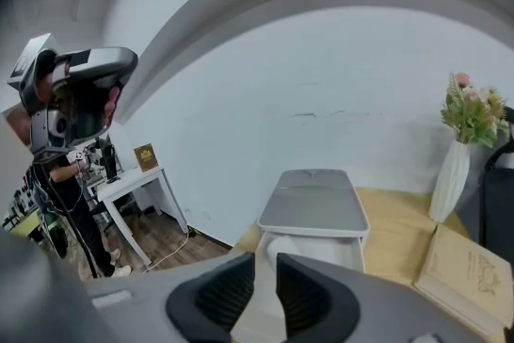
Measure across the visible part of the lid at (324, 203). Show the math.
Real span ≈ 20.2 cm
Edges: (267, 203), (360, 203)
Span in the image = 360 − 267 = 93 px
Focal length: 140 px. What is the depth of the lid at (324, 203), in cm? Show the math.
Distance from the camera = focal length × real span / span in the image = 140 × 20.2 / 93 = 30.4 cm
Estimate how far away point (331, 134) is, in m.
0.44
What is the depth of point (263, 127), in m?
0.55
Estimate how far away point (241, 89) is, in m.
0.52
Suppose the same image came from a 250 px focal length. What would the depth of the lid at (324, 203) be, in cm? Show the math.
Distance from the camera = focal length × real span / span in the image = 250 × 20.2 / 93 = 54.3 cm
